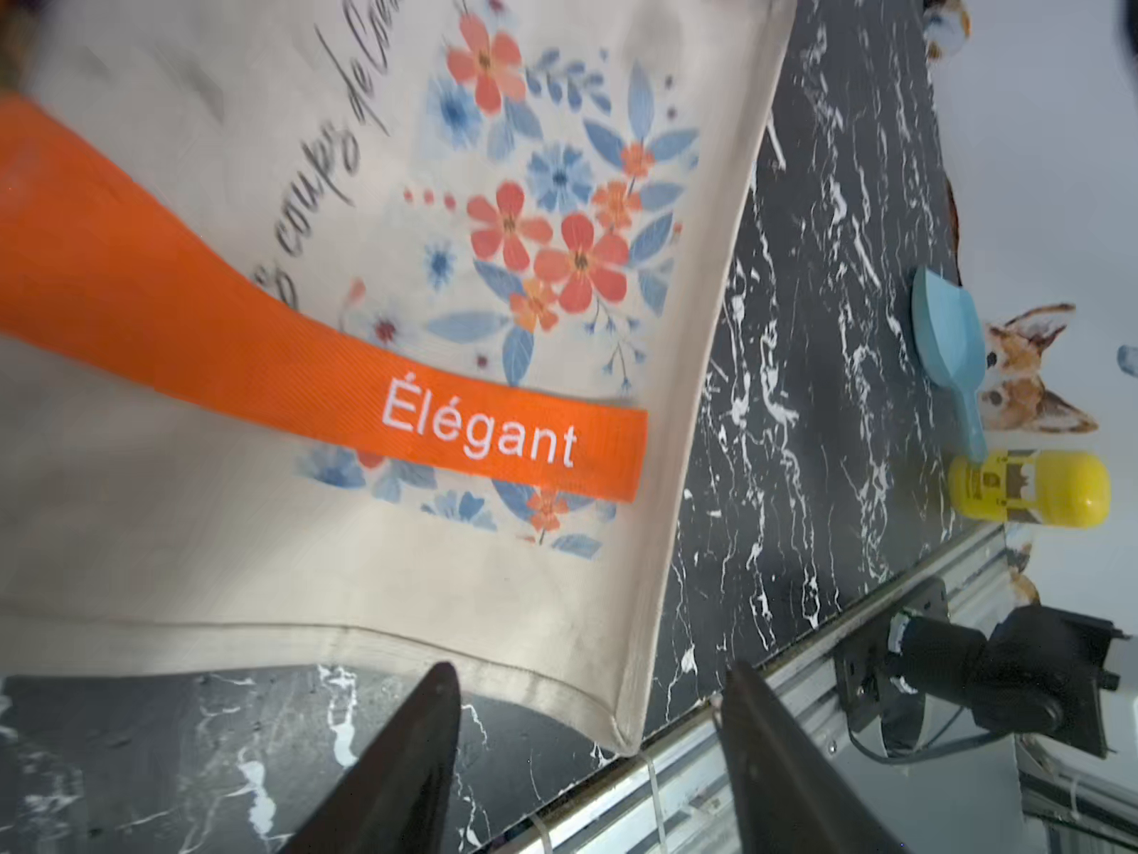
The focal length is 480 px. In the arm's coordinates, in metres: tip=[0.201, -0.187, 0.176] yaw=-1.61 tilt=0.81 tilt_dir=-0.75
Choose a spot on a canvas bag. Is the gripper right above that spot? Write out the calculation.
Canvas bag: pixel (389, 571)
Spot straight below the gripper: (420, 573)
Offset right in the picture ≈ -0.011 m
Offset up in the picture ≈ 0.002 m
Picture right, in the arm's axes = (cos(yaw), sin(yaw)) = (cos(-1.61), sin(-1.61)) = (-0.039, -0.999)
Picture up, in the arm's axes = (-sin(yaw), cos(yaw)) = (0.999, -0.039)
Move = offset right * picture right + offset up * picture up = -0.011 * (-0.039, -0.999) + 0.002 * (0.999, -0.039) = (0.002, 0.011) m
Goal = tip + move = (0.201, -0.187) + (0.002, 0.011) = (0.203, -0.176) m
Distance to move = sqrt(0.002^2 + 0.011^2) = 0.011 m
Lined up (within 0.02 m)? 0.011 < 0.02, so yes
